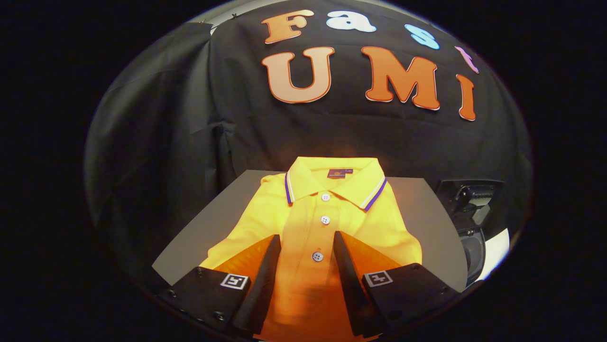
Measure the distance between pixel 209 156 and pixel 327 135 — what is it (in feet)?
1.860

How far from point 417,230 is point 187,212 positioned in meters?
0.910

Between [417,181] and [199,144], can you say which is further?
[199,144]

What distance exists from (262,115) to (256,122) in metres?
0.054

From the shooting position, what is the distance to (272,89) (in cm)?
59.4

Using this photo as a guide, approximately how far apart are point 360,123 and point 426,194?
466 millimetres

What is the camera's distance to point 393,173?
682 mm

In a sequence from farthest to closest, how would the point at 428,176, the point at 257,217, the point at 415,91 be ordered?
the point at 428,176 → the point at 415,91 → the point at 257,217

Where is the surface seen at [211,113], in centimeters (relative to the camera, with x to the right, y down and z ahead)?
(-45.8, -34.7, 57.9)

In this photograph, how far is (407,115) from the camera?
516 millimetres

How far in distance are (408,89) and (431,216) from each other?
1.981 ft

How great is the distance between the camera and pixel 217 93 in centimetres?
55.7

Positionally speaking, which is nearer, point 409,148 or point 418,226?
point 418,226

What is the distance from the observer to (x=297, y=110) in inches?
24.86

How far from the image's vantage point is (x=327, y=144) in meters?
0.688

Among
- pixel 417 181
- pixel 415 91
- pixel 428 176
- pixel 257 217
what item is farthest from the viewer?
pixel 428 176

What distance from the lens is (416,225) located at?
18.7 cm

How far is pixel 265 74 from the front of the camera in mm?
553

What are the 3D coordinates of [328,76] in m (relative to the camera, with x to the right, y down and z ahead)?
(0.086, -0.481, 0.511)

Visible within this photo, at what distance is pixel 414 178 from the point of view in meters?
0.287

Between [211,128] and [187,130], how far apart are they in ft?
0.412

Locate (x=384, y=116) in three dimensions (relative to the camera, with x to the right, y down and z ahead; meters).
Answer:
(0.324, -0.293, 0.551)

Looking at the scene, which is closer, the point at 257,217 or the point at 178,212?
the point at 257,217
